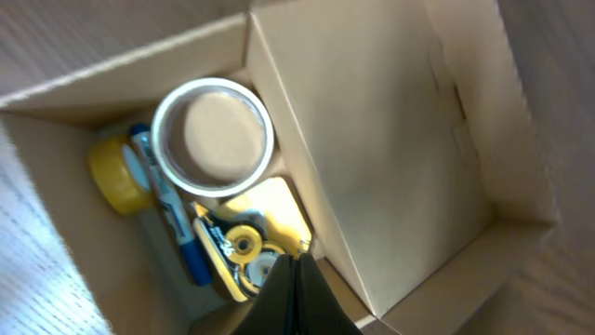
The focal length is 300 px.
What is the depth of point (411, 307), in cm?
17.6
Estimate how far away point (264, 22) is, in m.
0.16
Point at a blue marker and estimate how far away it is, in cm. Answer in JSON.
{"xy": [162, 186], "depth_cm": 23.3}
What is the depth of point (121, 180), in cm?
20.1
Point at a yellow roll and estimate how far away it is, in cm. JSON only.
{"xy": [114, 164], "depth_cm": 19.9}
